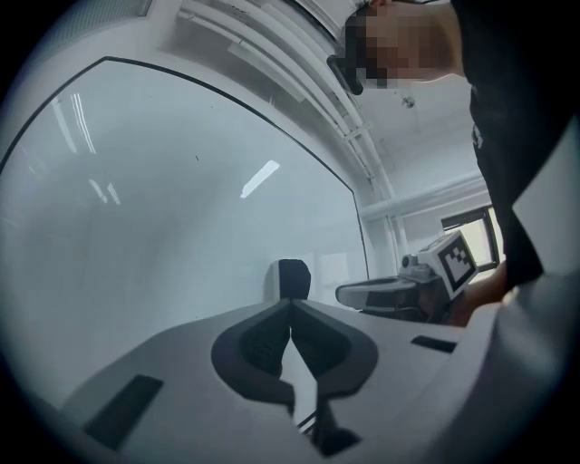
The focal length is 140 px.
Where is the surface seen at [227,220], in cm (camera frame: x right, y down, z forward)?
(-10.3, -1.9, 21.3)

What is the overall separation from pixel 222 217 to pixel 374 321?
0.23 meters

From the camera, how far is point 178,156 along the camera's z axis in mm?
170

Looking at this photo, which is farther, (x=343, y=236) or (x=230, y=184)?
(x=343, y=236)

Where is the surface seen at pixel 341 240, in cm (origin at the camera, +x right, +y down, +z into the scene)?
(19.2, 3.1, 49.9)

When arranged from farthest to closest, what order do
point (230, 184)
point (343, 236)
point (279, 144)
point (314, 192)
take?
point (343, 236)
point (314, 192)
point (279, 144)
point (230, 184)

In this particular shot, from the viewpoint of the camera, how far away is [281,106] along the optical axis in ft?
3.63

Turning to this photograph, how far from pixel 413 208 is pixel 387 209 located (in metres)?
0.41

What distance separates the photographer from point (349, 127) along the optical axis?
1.33 metres

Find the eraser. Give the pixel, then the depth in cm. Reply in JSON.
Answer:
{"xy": [292, 278], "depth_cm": 22.6}

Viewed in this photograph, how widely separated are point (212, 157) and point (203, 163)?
2.5cm

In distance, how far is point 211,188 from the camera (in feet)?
0.67

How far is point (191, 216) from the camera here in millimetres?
174

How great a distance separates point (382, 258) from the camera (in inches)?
79.27

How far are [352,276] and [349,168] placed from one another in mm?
2368

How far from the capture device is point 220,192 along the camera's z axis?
0.21 m

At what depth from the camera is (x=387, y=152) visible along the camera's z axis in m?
2.02

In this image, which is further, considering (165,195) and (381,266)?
(381,266)
